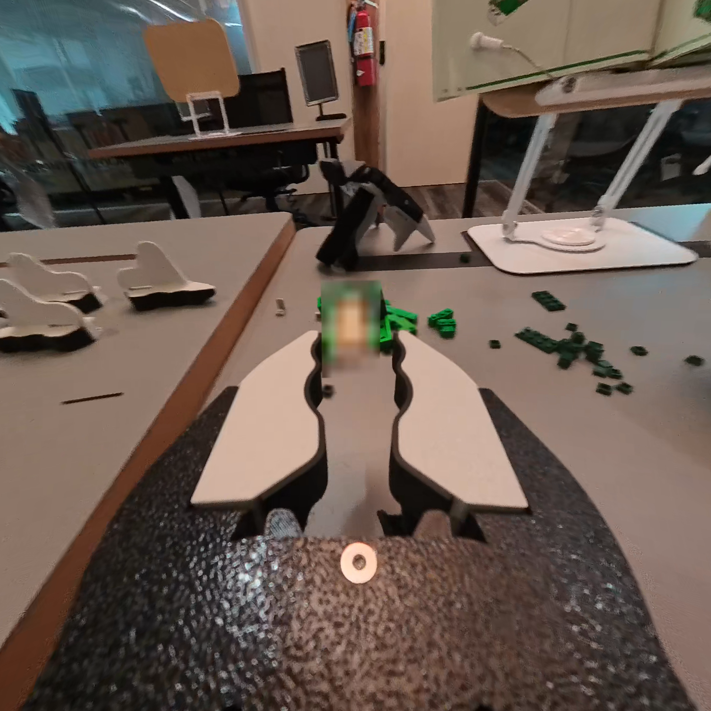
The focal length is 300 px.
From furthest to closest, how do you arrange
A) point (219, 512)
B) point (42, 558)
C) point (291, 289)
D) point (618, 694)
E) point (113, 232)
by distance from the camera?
point (113, 232) → point (291, 289) → point (42, 558) → point (219, 512) → point (618, 694)

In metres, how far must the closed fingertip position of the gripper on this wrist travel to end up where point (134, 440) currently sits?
0.146

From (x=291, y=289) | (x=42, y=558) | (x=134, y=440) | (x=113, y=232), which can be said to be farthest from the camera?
(x=113, y=232)

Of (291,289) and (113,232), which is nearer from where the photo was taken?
(291,289)

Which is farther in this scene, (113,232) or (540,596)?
(113,232)

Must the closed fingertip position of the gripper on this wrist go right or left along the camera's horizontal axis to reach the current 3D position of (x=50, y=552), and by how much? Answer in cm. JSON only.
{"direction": "left", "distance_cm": 13.6}

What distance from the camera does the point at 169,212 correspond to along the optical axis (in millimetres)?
3333

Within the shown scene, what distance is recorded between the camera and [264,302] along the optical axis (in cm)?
34.5

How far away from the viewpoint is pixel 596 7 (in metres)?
0.241

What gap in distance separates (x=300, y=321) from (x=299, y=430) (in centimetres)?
24.2

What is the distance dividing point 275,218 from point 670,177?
3726 millimetres

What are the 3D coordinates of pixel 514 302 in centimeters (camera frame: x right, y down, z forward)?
(16.5, -5.5, 30.9)

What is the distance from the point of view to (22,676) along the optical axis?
0.115 m

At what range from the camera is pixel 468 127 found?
3104 mm

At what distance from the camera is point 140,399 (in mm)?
200

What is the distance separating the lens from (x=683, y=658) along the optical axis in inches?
4.51

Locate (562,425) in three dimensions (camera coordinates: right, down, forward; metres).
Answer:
(0.136, 0.046, 0.196)

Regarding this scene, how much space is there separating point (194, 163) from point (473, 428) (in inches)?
75.78

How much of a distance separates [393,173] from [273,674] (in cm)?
400.1

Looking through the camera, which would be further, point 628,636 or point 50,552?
point 50,552

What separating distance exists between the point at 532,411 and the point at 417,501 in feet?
0.564

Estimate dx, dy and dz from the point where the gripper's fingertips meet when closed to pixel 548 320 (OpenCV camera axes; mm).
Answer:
(182, -24, 138)

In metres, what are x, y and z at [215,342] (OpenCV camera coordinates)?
(-0.120, -0.011, 0.256)

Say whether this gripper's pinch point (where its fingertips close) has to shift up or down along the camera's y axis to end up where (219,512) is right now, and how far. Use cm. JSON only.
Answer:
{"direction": "down", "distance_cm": 4.1}

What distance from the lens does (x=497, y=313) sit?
296 millimetres

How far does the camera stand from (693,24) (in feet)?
0.791

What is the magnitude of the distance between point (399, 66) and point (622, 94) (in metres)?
3.561
